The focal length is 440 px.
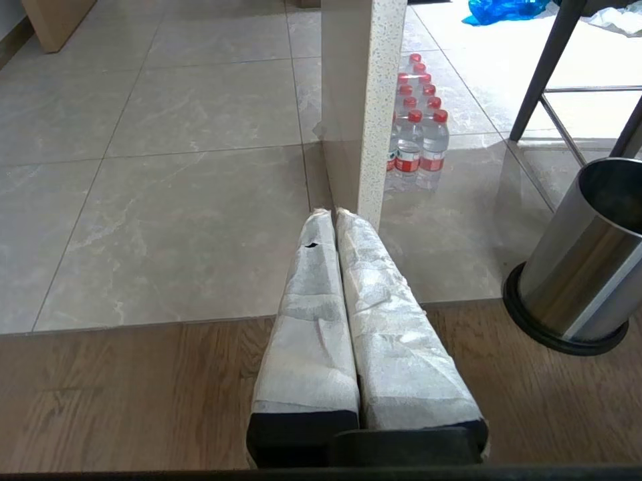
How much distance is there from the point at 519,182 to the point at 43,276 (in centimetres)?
122.8

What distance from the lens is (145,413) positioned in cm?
75.6

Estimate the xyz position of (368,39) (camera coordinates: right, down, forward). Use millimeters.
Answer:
(56, -245, 535)

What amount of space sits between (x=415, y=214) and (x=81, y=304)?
81.5 cm

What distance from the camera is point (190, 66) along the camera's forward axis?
68.27 inches

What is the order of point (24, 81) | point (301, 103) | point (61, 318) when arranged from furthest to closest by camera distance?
1. point (24, 81)
2. point (301, 103)
3. point (61, 318)

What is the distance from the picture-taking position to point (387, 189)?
1.184 m

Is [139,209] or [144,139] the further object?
[144,139]

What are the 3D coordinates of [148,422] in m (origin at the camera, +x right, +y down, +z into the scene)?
(-0.306, 0.323, 0.745)

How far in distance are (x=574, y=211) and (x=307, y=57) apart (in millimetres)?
1350

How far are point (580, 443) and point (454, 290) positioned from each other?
1.141 feet

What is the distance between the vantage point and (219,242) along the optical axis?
3.456ft

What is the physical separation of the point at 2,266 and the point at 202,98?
86.3 centimetres

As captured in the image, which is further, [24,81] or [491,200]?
[24,81]

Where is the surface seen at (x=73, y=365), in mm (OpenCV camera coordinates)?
(-485, 245, 817)

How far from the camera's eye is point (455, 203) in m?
1.148

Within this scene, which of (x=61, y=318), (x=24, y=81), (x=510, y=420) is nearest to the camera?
(x=510, y=420)

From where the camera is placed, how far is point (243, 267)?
1000 millimetres

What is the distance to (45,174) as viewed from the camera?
123.8 cm

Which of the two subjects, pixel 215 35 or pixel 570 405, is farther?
pixel 215 35

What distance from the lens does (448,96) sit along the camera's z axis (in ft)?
5.029

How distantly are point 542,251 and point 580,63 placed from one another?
1282 millimetres

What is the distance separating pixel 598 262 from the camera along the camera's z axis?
0.709 metres
